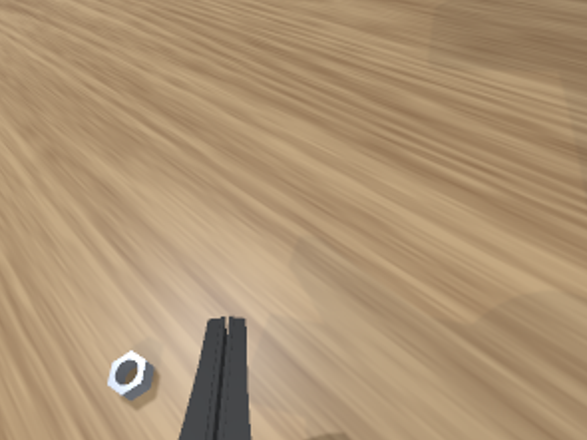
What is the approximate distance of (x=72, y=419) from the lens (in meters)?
0.159

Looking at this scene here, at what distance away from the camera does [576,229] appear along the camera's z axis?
0.159m

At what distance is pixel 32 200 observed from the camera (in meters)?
0.236

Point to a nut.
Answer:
[122, 373]

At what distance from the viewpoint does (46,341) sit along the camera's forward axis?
180 millimetres

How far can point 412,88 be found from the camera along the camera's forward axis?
8.60 inches

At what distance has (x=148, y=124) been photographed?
252mm
